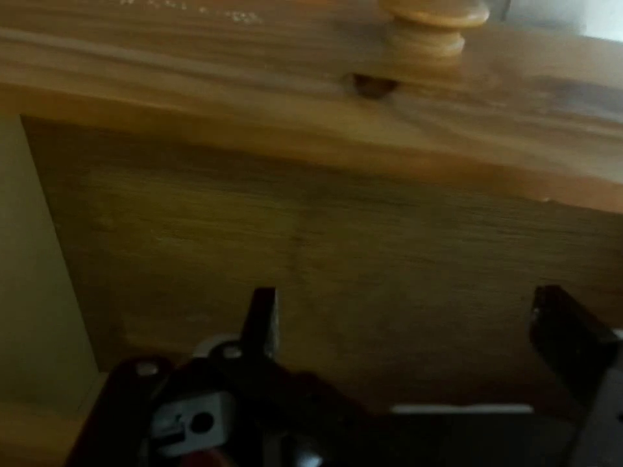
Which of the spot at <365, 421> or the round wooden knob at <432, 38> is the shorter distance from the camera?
the spot at <365, 421>
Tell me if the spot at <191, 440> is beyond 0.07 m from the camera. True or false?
true
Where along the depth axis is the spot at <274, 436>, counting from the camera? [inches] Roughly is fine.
4 in
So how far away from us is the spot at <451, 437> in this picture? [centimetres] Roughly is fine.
9 cm
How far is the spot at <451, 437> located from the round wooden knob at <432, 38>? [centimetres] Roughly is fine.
15 cm
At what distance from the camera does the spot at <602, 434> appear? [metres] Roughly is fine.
0.08 m
